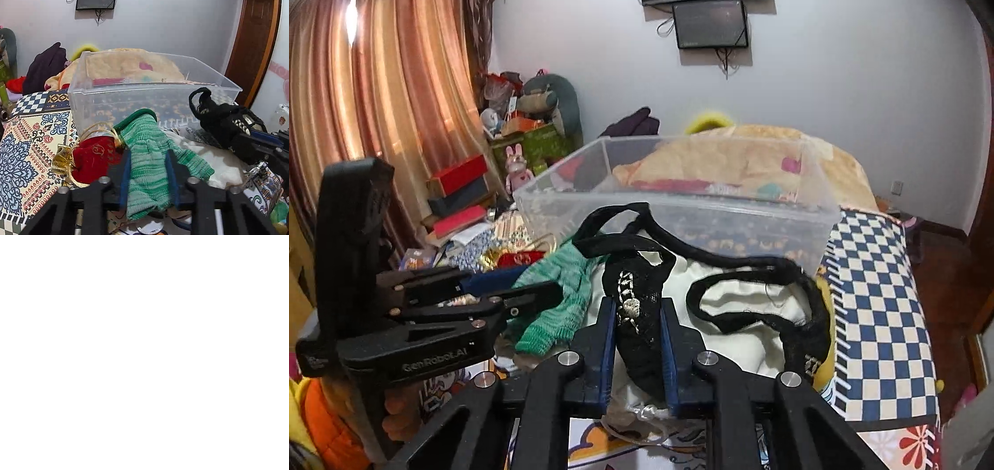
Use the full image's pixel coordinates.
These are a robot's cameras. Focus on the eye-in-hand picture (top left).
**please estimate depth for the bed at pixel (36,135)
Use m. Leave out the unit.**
0.159

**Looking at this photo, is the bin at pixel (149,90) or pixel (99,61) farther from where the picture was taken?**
pixel (99,61)

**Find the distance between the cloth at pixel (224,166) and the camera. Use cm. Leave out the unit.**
11.6

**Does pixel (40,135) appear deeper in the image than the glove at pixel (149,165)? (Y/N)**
Y.

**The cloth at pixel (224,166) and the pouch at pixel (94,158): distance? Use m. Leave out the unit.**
0.124

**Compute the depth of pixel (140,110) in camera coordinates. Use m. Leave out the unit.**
0.143

